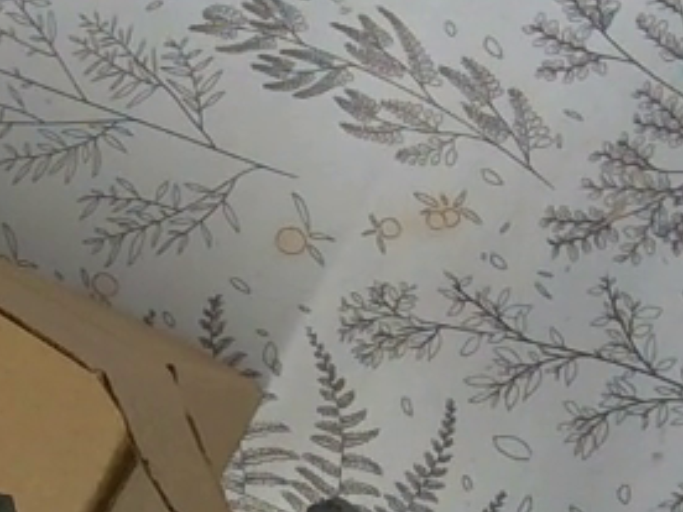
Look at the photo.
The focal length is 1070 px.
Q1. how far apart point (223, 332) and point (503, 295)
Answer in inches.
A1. About 3.1 in

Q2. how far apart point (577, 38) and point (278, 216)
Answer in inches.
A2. About 3.7 in

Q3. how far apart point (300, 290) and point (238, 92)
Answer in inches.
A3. About 2.4 in

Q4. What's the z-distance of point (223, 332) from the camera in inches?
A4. About 12.0 in

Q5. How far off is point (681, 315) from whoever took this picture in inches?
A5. About 11.8 in

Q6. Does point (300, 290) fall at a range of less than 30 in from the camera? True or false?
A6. True

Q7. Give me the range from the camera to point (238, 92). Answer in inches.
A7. About 12.6 in

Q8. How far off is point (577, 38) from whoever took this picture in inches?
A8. About 12.5 in

